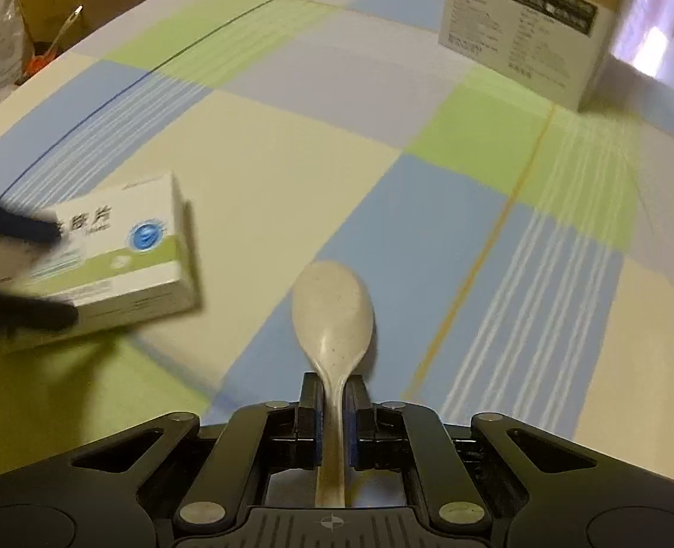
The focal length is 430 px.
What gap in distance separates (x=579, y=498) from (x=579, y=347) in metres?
0.154

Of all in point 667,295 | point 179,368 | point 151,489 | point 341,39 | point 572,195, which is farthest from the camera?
point 341,39

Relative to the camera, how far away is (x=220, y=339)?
0.620 feet

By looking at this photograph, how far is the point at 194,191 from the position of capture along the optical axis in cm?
23.6

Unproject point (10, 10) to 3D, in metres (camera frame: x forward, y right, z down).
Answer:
(0.655, -0.728, -0.596)

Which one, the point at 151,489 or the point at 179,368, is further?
the point at 179,368

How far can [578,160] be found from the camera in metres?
0.257

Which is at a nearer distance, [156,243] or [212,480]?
[212,480]

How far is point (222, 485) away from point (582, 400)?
171mm

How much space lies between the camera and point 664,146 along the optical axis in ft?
0.906

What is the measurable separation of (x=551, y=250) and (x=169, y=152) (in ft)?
0.757

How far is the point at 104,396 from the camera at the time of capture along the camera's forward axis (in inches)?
6.78

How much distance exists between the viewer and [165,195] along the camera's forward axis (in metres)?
0.200

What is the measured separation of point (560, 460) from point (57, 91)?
16.31 inches

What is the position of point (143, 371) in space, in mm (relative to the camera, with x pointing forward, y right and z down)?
(179, -86, 43)

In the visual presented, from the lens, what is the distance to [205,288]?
0.665ft

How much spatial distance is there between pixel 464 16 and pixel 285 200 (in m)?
0.217

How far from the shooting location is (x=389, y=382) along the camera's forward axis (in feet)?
0.588

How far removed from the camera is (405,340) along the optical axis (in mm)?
190

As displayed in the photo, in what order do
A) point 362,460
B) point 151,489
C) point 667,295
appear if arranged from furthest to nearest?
point 667,295
point 362,460
point 151,489

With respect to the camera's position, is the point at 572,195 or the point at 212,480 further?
the point at 572,195

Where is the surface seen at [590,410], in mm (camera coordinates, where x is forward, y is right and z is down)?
(170, 115, 61)

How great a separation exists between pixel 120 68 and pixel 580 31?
0.361 m
